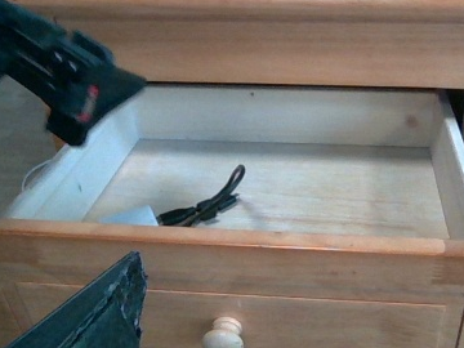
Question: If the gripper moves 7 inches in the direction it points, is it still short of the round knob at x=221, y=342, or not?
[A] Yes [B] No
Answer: B

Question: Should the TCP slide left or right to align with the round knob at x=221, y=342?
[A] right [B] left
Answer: B

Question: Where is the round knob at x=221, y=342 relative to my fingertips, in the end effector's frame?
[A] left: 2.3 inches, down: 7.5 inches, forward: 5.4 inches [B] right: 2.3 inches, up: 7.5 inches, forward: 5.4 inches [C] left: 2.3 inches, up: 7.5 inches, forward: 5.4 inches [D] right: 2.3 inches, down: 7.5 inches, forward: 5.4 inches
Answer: A

